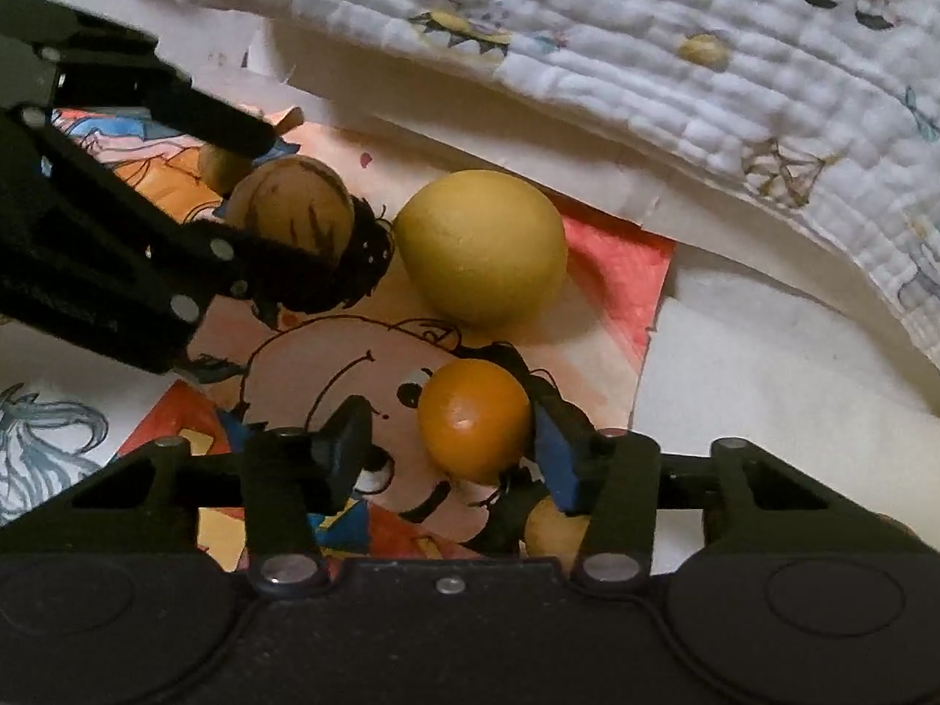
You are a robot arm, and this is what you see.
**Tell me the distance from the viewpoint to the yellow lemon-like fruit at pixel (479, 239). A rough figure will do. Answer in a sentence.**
Seen from the camera, the yellow lemon-like fruit at pixel (479, 239) lies at a depth of 7 inches.

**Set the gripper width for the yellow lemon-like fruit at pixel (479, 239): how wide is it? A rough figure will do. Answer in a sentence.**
For the yellow lemon-like fruit at pixel (479, 239), the width is 2 inches.

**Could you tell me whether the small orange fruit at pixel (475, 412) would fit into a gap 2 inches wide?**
Yes

